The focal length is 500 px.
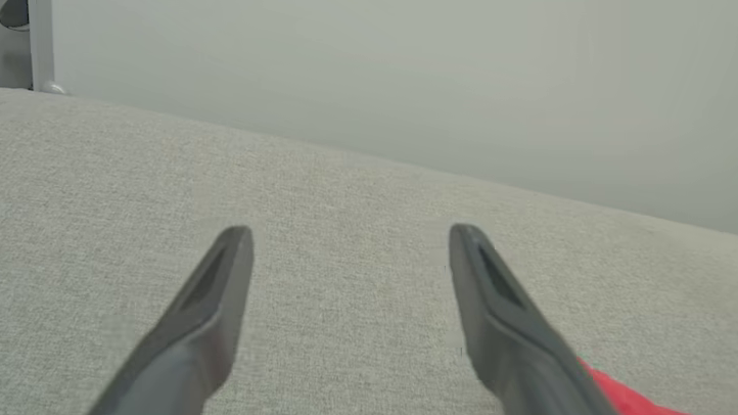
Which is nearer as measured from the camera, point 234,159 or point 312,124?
point 234,159

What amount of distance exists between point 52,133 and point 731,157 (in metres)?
0.89

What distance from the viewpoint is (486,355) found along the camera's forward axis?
84 mm

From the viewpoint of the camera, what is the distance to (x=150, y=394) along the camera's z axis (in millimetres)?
65

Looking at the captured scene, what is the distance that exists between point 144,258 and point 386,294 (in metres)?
0.15

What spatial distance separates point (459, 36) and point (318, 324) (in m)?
0.49

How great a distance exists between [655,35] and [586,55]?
8.9 centimetres

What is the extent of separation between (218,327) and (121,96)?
0.70 meters

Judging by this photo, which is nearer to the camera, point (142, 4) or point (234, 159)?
point (234, 159)

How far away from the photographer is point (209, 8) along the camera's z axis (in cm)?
61.3

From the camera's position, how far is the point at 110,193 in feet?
1.04

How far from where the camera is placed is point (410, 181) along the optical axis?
46.2cm

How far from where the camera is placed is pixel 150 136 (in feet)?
1.31

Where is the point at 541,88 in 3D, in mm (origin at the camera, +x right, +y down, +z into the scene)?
(233, -163, 698)

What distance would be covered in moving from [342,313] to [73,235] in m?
0.16

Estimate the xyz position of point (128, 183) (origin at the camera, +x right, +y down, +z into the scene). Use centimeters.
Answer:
(-16.6, -1.7, 33.2)

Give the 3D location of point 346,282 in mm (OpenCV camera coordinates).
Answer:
(-15, 47, 311)

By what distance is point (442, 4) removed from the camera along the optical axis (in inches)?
24.68

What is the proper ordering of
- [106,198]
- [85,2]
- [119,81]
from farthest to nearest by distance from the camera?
1. [119,81]
2. [85,2]
3. [106,198]

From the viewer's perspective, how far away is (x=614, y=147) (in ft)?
2.48

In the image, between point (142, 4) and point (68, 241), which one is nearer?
point (68, 241)

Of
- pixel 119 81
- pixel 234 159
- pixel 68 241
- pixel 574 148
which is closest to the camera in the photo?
pixel 68 241

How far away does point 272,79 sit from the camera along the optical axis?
67.0 centimetres
